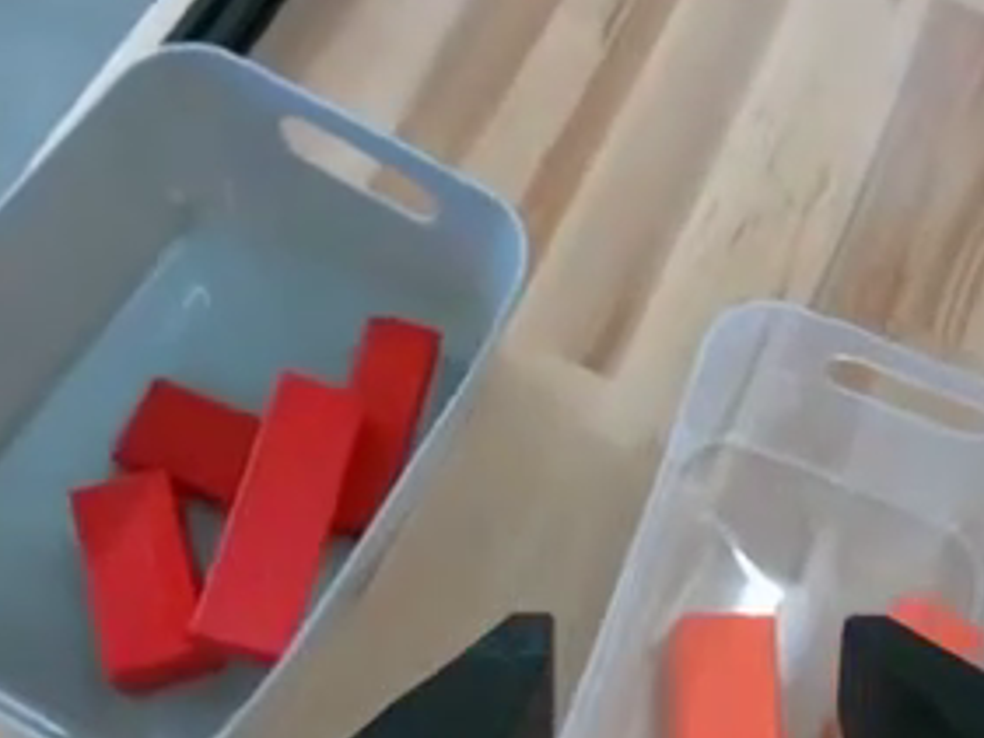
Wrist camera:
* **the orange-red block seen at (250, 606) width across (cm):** 3
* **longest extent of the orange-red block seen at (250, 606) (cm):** 9
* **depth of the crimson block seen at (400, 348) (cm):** 39
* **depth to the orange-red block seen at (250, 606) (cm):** 33
